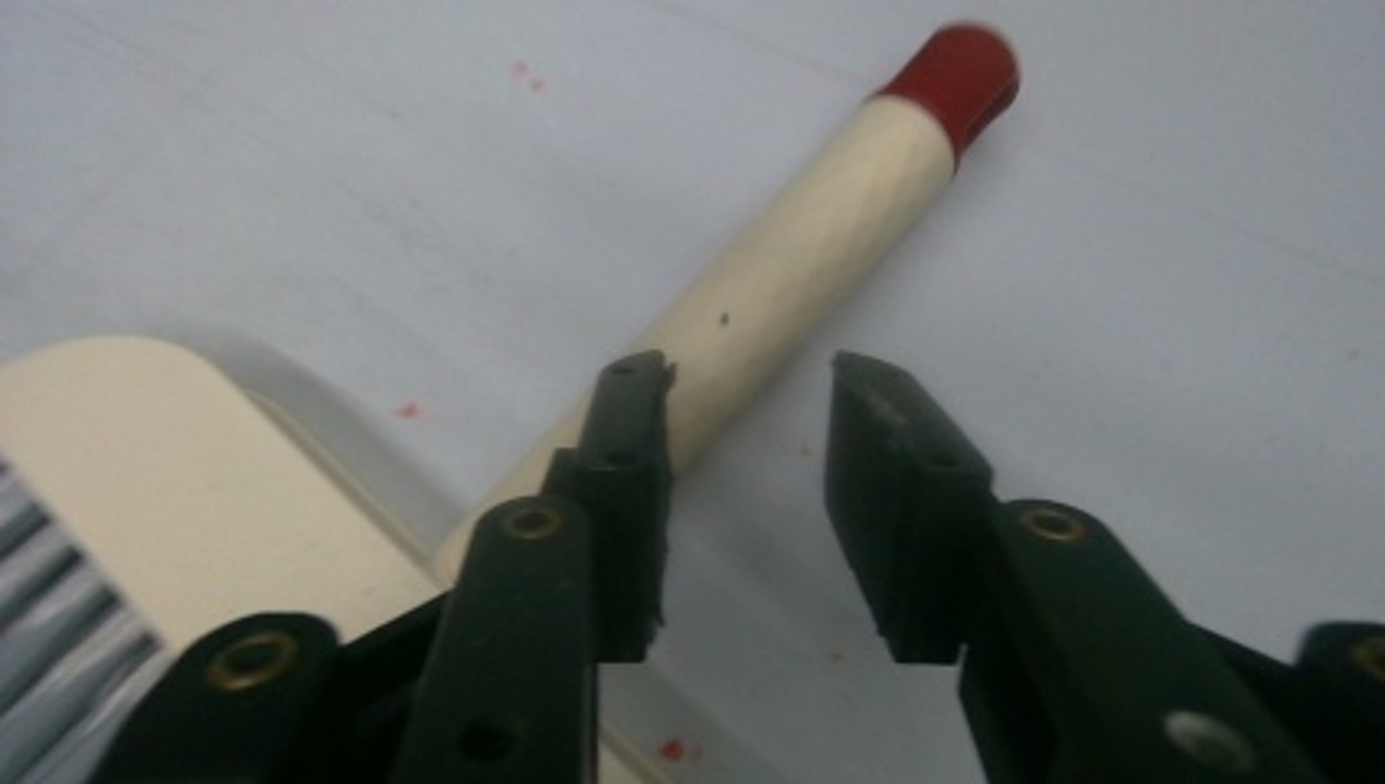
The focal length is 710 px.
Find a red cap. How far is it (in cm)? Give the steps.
Pixel: (958, 76)
Edge pixels: (921, 48), (993, 114)
Size in the image = √((993 − 921)² + (114 − 48)²) = 98 px
Physical size ≈ 2.0 cm
Distance from the camera = focal length × physical size / size in the image = 710 × 2.0 / 98 = 14.5 cm
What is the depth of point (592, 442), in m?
0.08
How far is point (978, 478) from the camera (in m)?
0.07
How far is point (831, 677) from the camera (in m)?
0.12
